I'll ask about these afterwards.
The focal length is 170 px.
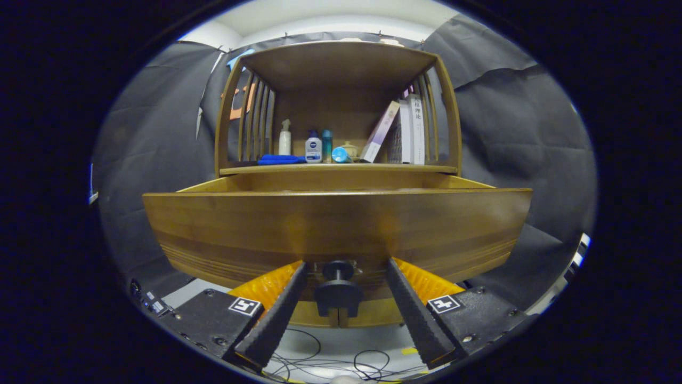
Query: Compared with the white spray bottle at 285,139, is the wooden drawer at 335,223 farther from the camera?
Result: Nope
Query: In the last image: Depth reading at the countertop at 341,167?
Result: From where the picture was taken, the countertop at 341,167 is about 321 mm away.
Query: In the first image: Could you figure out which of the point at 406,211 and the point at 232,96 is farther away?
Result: Of the two, the point at 406,211 and the point at 232,96, the farther is the point at 232,96.
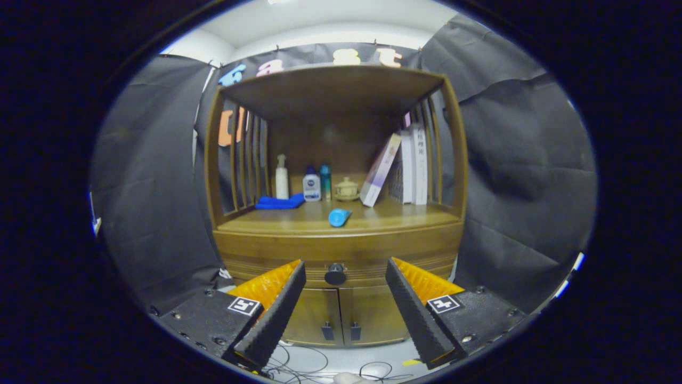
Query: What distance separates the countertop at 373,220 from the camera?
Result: The z-distance from the camera to the countertop at 373,220 is 358 mm.
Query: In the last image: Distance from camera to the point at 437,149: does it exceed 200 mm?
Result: Yep
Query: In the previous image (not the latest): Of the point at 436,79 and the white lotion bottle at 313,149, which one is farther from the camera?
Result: Of the white lotion bottle at 313,149 and the point at 436,79, the camera is farther from the point at 436,79.
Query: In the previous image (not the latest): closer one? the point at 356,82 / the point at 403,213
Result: Between the point at 356,82 and the point at 403,213, the one closer to the camera is the point at 403,213.
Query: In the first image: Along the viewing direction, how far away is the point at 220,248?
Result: Relative to the camera, the point at 220,248 sits at a depth of 135 mm.
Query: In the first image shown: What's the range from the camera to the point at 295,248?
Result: The point at 295,248 has a depth from the camera of 137 mm.
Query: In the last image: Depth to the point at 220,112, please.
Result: The camera's distance to the point at 220,112 comes out to 280 mm.
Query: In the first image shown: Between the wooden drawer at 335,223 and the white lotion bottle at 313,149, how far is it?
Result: The distance separating the white lotion bottle at 313,149 and the wooden drawer at 335,223 is roughly 534 mm.
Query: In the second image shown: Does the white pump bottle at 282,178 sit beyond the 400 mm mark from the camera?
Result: Yep
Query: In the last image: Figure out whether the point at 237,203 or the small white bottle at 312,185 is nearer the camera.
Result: Of the two, the small white bottle at 312,185 and the point at 237,203, the one nearest the camera is the point at 237,203.
